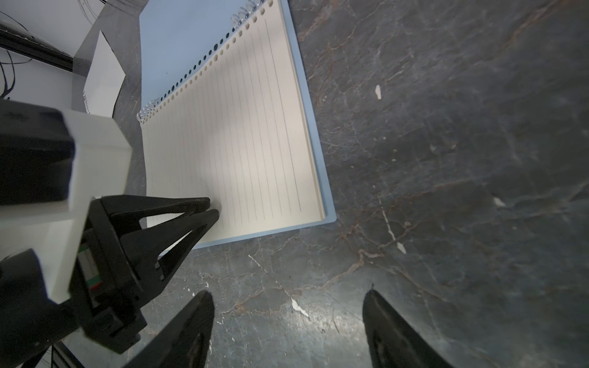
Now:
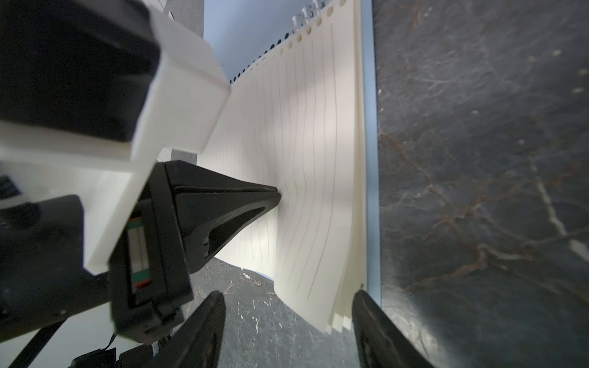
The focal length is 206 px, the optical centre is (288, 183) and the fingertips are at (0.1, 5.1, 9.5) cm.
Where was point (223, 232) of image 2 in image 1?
[174, 256]
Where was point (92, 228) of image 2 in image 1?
[49, 267]
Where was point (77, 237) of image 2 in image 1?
[38, 281]
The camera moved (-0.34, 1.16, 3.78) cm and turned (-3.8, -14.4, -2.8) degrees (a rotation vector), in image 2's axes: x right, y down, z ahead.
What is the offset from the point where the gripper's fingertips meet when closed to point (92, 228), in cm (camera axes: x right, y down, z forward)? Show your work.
In image 1: (49, 267)
Lens distortion: small
Corrected for the turn = (49, 267) rotated by (3.8, 14.4, 2.8) degrees = (145, 228)
Disparity in x = 145 − 92 = 53 px
Pixels from centre = 145 − 288 = -143 px
Depth = (focal length × move right − pixels from centre × move ahead) ÷ disparity = (206 × (-0.34) − (-143) × 3.78) ÷ 53 = (-70.04 − (-540.54)) ÷ 53 = 470.5 ÷ 53 = 8.9 cm
Right of the camera = (x − centre x) × depth ÷ focal length = (92 − 288) × 8.9 ÷ 206 = -8.5 cm
Down from the camera = (y − centre y) × depth ÷ focal length = (228 − 183) × 8.9 ÷ 206 = 1.9 cm
From the fingertips = (right, down, depth) − fingertips = (-8.5, 1.9, 8.9) − (0.1, 5.1, 9.5) = (-8.6, -3.2, -0.6) cm
Is that point where the fingertips would close? no
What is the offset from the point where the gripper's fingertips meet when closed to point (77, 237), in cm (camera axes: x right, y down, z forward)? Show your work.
In image 1: (38, 281)
Lens distortion: small
Corrected for the turn = (38, 281) rotated by (3.8, 14.4, 2.8) degrees = (139, 238)
Disparity in x = 139 − 77 = 62 px
Pixels from centre = 139 − 288 = -149 px
Depth = (focal length × move right − pixels from centre × move ahead) ÷ disparity = (206 × (-0.34) − (-149) × 3.78) ÷ 62 = (-70.04 − (-563.22)) ÷ 62 = 493.18 ÷ 62 = 8.0 cm
Right of the camera = (x − centre x) × depth ÷ focal length = (77 − 288) × 8.0 ÷ 206 = -8.2 cm
Down from the camera = (y − centre y) × depth ÷ focal length = (237 − 183) × 8.0 ÷ 206 = 2.1 cm
From the fingertips = (right, down, depth) − fingertips = (-8.2, 2.1, 8.0) − (0.1, 5.1, 9.5) = (-8.3, -3.0, -1.5) cm
Is that point where the fingertips would close? no
